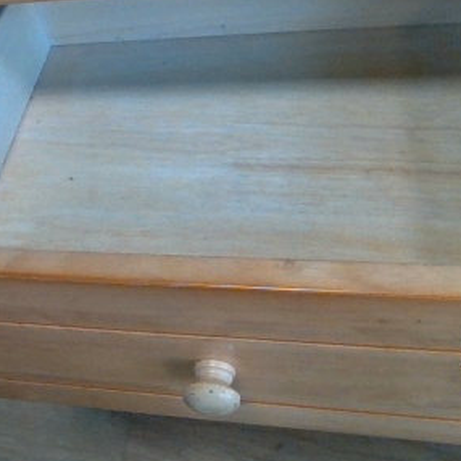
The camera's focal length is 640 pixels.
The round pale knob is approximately 1.9 cm in width.
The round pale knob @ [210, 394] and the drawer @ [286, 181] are 15.8 cm apart.
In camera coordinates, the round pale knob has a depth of 27.5 cm.
